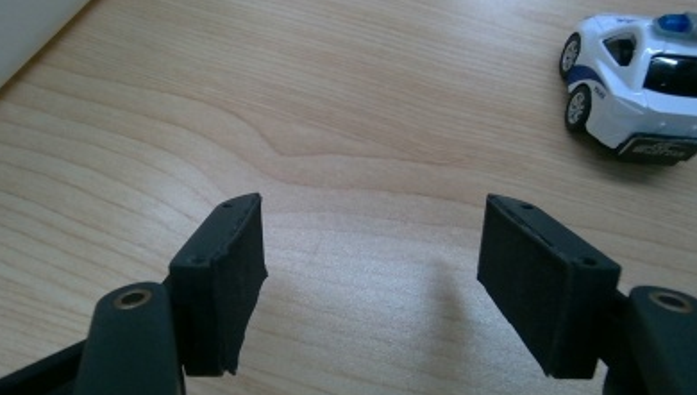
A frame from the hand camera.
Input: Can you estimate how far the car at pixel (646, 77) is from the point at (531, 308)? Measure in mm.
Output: Looks like 94 mm.
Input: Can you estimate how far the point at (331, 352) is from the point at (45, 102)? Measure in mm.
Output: Looks like 149 mm.
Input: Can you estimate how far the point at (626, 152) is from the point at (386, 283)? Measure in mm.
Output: Looks like 90 mm.
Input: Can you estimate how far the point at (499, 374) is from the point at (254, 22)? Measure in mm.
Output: Looks like 168 mm.
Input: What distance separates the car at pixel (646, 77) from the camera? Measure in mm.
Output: Roughly 123 mm.
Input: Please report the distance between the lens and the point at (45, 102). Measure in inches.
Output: It's roughly 6.0 in from the lens.
